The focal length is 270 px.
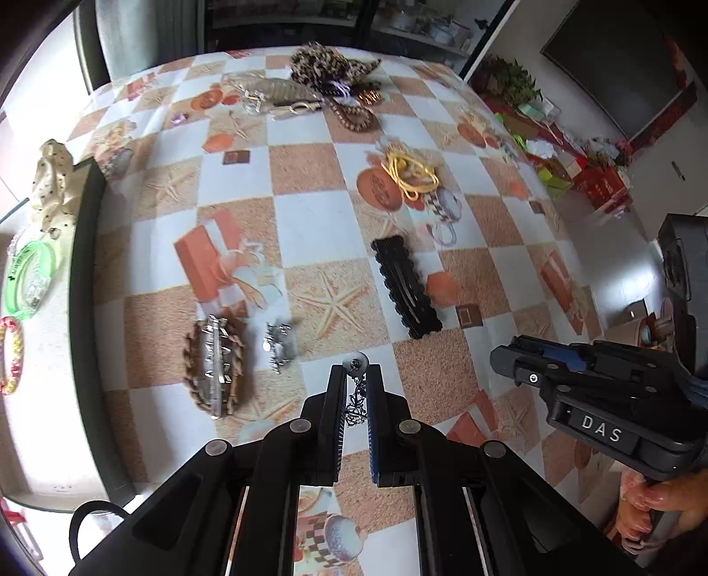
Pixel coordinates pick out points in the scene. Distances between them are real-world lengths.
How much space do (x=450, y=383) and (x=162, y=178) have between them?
30.3 cm

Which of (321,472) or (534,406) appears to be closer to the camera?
(321,472)

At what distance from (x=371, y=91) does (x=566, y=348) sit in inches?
14.39

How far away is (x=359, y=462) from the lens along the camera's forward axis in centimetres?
15.8

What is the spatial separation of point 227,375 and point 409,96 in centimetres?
41.3

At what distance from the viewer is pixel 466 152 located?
29.1 centimetres

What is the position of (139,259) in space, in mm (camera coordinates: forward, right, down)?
(159, -167, -33)

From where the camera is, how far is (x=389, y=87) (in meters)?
0.31

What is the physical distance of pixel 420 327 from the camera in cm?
18.7

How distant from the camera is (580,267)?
275mm

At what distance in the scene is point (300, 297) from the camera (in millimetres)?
184

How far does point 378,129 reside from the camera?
10.41 inches

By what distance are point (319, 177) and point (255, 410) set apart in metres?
0.19

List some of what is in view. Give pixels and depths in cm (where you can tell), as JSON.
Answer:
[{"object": "black hair clip", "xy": [406, 287], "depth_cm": 19.9}, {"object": "dark-rimmed tray", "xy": [83, 283]}, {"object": "table", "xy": [309, 168], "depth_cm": 22.1}, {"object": "silver drop earring", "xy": [356, 395]}, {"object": "braided brown barrette", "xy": [215, 367], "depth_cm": 15.4}, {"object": "small silver clip", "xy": [278, 346], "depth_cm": 16.9}]

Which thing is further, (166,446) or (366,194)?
(366,194)

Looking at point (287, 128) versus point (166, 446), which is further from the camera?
point (287, 128)

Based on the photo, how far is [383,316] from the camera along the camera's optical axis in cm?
19.4

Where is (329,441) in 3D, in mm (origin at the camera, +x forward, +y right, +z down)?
(74, -8, 41)
